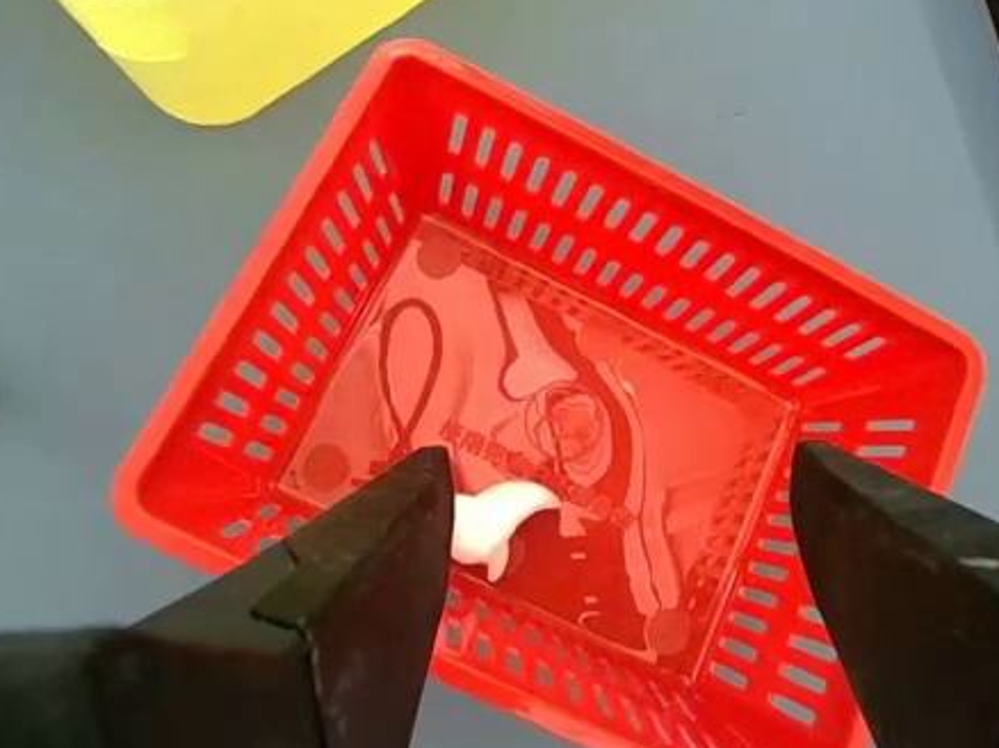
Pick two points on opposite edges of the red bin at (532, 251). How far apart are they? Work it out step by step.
Real span ≈ 11.3 cm
Edges: (454, 684), (709, 192)
Span in pixels = √((709 - 454)² + (684 - 192)²) = 554 px
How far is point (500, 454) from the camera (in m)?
0.198
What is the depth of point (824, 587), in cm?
9.6
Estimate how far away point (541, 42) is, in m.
0.228
